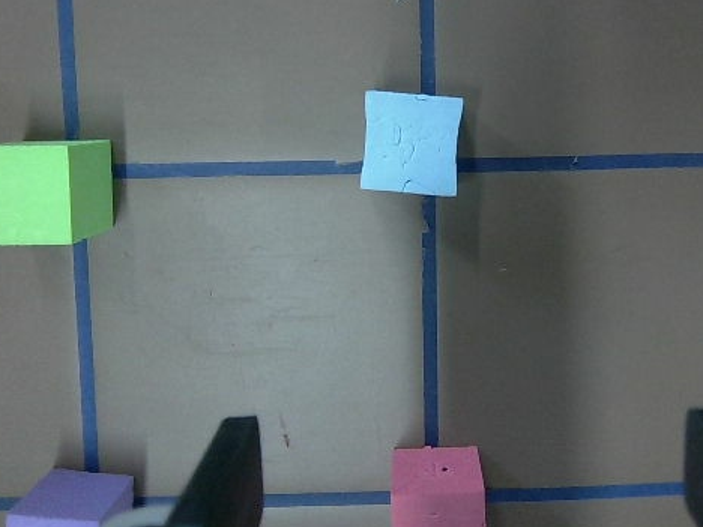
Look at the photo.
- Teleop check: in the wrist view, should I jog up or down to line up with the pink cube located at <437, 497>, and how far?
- 18 cm down
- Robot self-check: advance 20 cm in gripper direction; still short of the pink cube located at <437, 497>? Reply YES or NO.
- YES
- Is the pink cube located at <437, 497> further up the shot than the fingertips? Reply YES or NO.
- NO
